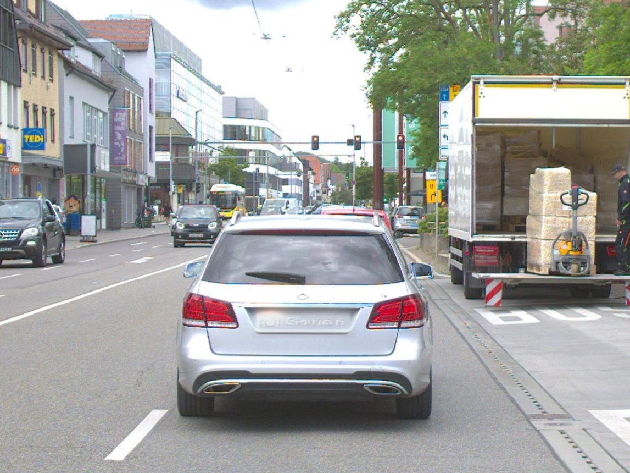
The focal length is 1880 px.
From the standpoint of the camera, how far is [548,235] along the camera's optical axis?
28251mm

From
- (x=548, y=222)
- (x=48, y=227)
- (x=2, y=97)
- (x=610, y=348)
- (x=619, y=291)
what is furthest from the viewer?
(x=2, y=97)

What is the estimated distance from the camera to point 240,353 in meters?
12.4

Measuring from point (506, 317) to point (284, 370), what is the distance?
14237 mm

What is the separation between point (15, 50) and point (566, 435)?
61256 mm

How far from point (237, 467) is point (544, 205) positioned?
22873 millimetres

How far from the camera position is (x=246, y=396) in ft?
40.6

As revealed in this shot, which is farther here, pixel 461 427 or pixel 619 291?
pixel 619 291

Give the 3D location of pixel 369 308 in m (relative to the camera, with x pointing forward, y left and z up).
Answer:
(12.39, -0.36, -0.47)

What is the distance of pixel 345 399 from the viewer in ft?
40.4

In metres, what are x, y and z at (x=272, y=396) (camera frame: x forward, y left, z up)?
(12.33, 0.28, -1.04)

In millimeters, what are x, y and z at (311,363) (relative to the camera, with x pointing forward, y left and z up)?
(12327, 23, -825)

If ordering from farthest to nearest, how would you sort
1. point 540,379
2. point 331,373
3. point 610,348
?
point 610,348 > point 540,379 > point 331,373

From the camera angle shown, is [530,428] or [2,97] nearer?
[530,428]

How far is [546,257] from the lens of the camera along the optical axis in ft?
92.9

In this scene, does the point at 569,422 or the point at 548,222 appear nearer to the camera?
the point at 569,422

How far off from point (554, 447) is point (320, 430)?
165 cm

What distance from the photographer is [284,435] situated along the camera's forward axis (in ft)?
42.4

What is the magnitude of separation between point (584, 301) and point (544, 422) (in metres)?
15.7

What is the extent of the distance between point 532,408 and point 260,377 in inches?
127

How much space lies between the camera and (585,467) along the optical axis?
37.6 feet

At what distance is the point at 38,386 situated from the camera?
1578cm

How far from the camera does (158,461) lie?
37.5 ft
